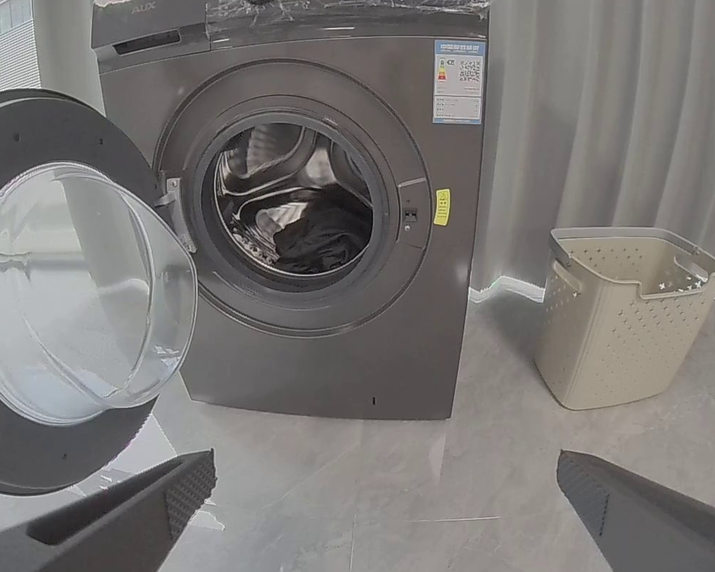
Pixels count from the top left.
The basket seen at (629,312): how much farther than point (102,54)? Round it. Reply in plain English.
By about 6 inches.

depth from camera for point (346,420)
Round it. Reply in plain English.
It's about 31 inches away.

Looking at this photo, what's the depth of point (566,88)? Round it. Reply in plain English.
34 inches from the camera.

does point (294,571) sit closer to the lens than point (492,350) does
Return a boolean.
true

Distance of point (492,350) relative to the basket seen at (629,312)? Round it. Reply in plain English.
roughly 16 inches

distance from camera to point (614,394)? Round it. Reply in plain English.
Roughly 28 inches from the viewpoint.

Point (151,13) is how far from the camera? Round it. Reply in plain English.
I'd estimate 16 inches.

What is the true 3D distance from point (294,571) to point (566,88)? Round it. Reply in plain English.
49 inches

